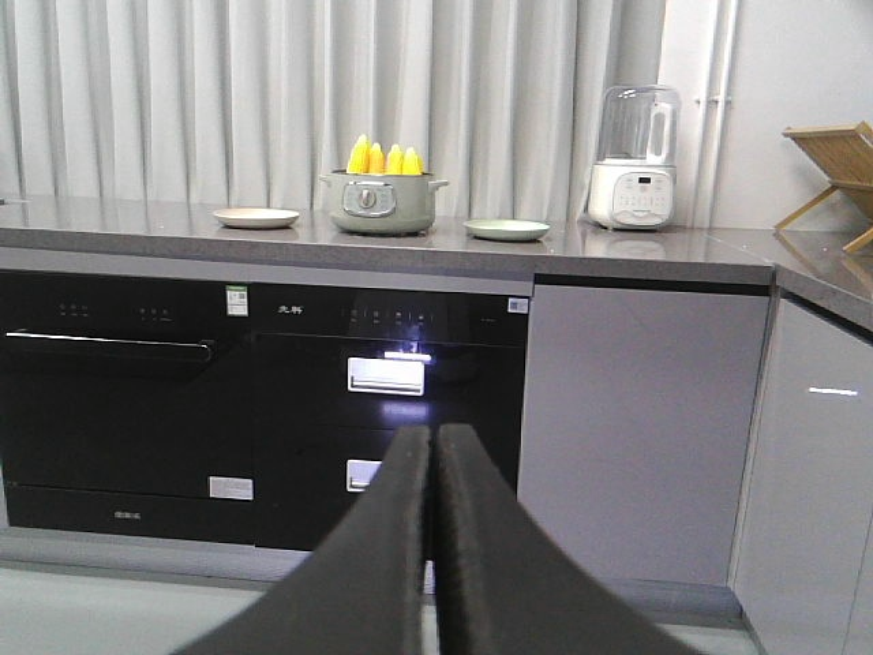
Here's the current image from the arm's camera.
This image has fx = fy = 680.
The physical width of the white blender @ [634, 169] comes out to twenty-one centimetres.
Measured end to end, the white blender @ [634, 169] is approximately thirty-six centimetres.
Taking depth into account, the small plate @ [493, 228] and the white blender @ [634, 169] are forty-one centimetres apart.
